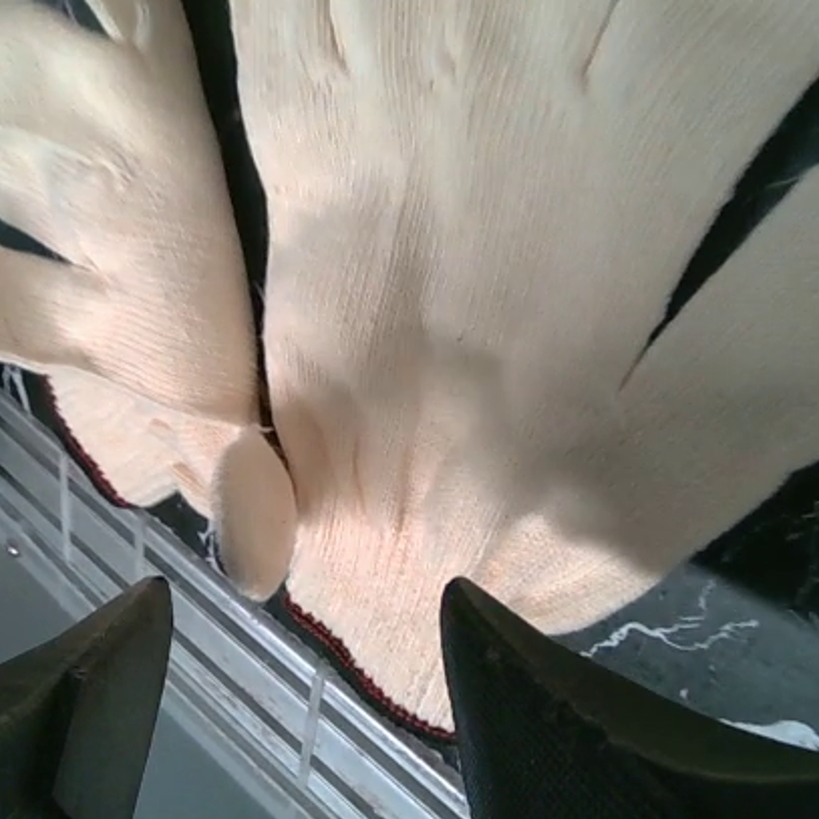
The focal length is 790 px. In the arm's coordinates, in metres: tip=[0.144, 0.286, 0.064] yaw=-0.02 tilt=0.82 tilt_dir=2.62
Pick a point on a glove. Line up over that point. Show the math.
Glove: pixel (91, 135)
Where the gripper would land: (432, 516)
Error right in the image: about -0.084 m
Error up in the image: about 0.073 m
Image right, in the arm's axes = (cos(yaw), sin(yaw)) = (cos(-0.02), sin(-0.02)) = (1.000, -0.020)
Image up, in the arm's axes = (-sin(yaw), cos(yaw)) = (0.020, 1.000)
Move = error right * image right + error up * image up = -0.084 * (1.000, -0.020) + 0.073 * (0.020, 1.000) = (-0.083, 0.075) m
Target = tip + move = (0.144, 0.286) + (-0.083, 0.075) = (0.061, 0.361) m
Length of the move = sqrt((-0.083)^2 + 0.075^2) = 0.112 m
Lined up before the move (within 0.02 m)? 0.112 >= 0.02, so no
